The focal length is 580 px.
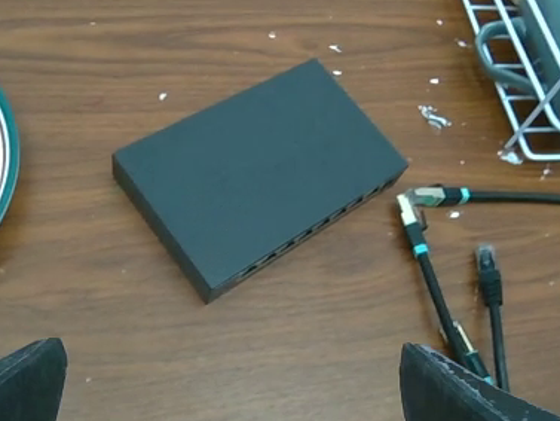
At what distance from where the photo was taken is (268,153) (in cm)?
35.6

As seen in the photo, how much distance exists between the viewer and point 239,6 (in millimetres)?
447

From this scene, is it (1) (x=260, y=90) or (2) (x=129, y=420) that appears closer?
(2) (x=129, y=420)

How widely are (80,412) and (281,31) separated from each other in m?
0.30

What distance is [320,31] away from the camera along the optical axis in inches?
17.90

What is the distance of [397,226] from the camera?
385 millimetres

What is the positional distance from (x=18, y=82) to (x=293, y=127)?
0.18 meters

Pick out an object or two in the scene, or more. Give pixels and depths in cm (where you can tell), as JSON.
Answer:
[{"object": "plug", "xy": [432, 198], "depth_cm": 39.3}, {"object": "switch", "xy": [262, 179], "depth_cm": 34.7}, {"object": "thin glossy black cable", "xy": [522, 197]}]

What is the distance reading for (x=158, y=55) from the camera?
40.5 cm

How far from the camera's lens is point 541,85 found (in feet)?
1.34

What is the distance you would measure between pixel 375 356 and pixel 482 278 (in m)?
0.09

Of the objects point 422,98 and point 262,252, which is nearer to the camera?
point 262,252

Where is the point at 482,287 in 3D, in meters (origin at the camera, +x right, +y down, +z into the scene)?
(0.130, 0.050, 0.374)

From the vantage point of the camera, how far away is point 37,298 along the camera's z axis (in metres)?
0.30

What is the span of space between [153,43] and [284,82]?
9.9 centimetres

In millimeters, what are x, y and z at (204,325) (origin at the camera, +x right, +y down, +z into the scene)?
(-43, 64, 320)

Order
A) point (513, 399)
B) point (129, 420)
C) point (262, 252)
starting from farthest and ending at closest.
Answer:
point (262, 252)
point (129, 420)
point (513, 399)

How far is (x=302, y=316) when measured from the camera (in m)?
0.34
